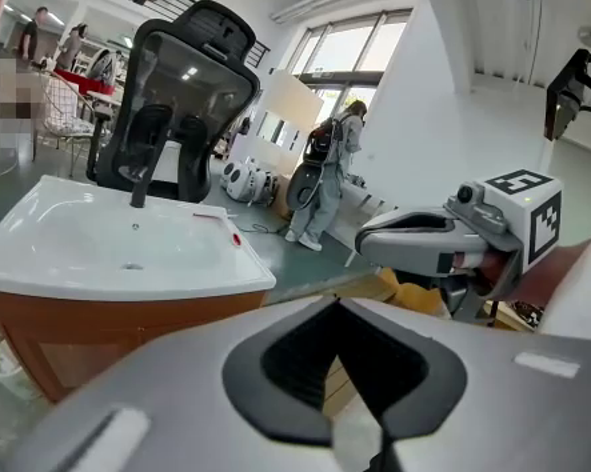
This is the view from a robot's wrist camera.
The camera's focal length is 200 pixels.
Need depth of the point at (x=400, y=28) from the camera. Approx. 7.3 feet.
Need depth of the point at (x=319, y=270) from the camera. Approx. 5.8 feet.
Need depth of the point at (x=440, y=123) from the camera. Approx. 5.8 feet.
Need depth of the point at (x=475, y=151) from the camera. Approx. 4.9 feet.
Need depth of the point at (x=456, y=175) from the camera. Approx. 5.5 feet.
